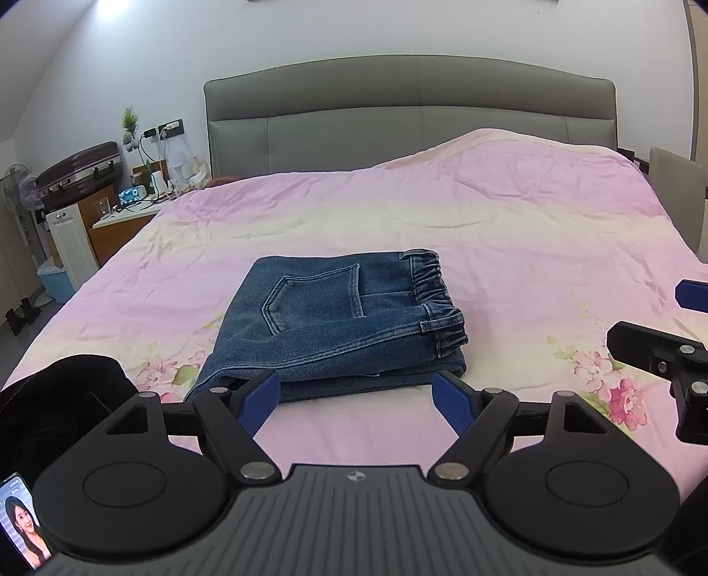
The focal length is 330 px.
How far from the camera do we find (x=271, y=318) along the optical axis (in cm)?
49.6

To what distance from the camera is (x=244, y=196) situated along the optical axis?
3.238ft

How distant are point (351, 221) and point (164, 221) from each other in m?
0.619

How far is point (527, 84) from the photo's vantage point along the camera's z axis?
1.077m

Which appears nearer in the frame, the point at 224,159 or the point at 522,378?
the point at 522,378

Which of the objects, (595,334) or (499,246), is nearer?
(595,334)

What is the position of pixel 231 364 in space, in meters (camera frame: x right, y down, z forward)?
(-0.169, 0.093, 0.396)

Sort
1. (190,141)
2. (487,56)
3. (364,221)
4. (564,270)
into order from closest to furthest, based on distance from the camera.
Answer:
(564,270), (364,221), (487,56), (190,141)

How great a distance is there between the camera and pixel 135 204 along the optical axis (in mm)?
1529

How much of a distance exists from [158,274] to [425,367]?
0.654 m

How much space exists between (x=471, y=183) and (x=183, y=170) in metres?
1.571

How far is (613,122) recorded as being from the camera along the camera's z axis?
105.4 centimetres

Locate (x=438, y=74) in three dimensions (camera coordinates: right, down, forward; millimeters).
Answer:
(335, -943, 1148)

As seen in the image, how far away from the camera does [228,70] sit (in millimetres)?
1331

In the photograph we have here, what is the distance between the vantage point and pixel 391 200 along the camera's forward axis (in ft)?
2.935

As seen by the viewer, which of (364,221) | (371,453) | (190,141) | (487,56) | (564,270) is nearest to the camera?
(371,453)

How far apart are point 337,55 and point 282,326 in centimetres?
142.6

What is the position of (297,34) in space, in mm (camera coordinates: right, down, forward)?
(-314, -1274, 1214)

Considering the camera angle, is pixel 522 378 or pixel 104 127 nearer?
pixel 522 378

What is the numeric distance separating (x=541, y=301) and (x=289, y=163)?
1.197 m

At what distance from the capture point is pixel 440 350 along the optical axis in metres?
0.408

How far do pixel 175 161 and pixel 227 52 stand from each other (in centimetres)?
70.2

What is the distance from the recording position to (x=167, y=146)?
1576 mm
